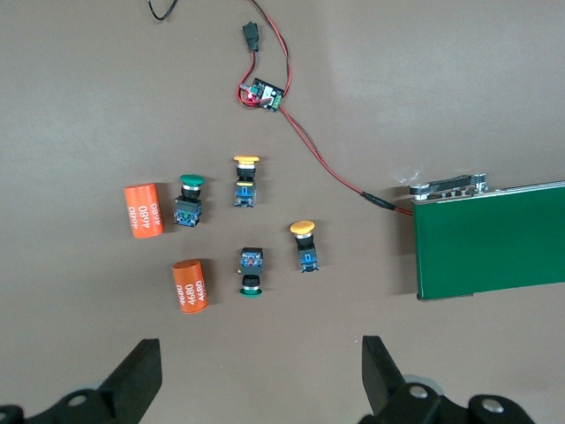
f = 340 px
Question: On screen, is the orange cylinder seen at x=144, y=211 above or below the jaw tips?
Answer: Above.

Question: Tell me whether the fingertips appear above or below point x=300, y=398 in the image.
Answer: Above.

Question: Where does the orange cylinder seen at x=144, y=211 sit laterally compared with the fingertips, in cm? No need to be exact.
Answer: 21 left

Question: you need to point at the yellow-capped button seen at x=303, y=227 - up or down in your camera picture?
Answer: up

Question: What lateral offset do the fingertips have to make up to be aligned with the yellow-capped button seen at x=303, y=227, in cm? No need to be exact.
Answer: 4 right

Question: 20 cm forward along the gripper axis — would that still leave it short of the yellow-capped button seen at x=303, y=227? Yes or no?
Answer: Yes.

